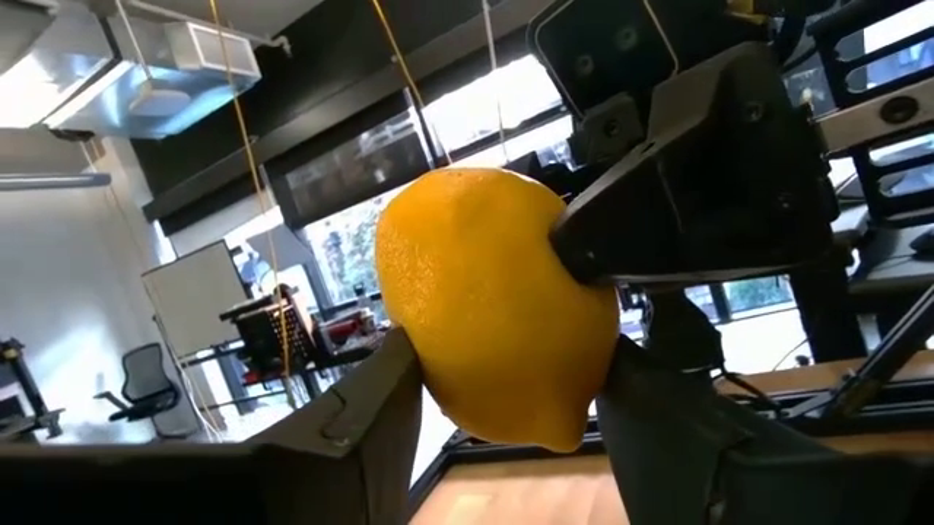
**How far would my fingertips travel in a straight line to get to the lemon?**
About 2.5 centimeters.

